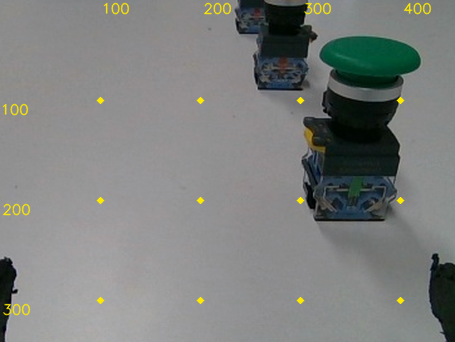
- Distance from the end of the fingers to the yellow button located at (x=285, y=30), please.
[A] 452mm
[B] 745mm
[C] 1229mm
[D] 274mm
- D
